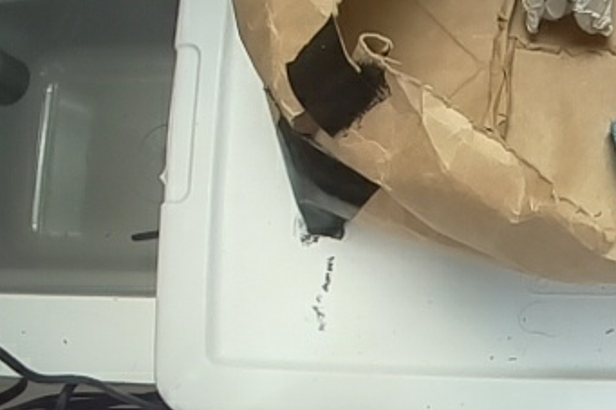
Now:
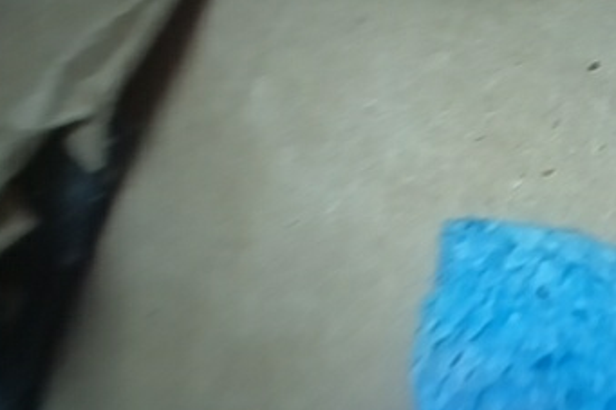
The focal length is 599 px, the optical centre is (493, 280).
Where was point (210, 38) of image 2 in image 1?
[514, 93]
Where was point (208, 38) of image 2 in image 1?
[514, 93]
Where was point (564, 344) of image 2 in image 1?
out of view
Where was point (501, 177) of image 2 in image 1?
[611, 111]
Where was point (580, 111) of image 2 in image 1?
out of view
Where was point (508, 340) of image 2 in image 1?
out of view
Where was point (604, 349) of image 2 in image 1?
out of view
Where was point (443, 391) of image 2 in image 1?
out of view
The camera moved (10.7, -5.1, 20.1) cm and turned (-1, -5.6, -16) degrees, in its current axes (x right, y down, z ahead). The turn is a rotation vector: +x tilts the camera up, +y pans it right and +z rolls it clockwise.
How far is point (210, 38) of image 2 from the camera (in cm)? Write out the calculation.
In image 1: (514, 93)
Lens distortion: too large to triangulate
Depth ≈ 8.7 cm
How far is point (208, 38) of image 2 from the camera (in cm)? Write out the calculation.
In image 1: (514, 93)
Lens distortion: too large to triangulate
Depth ≈ 8.7 cm
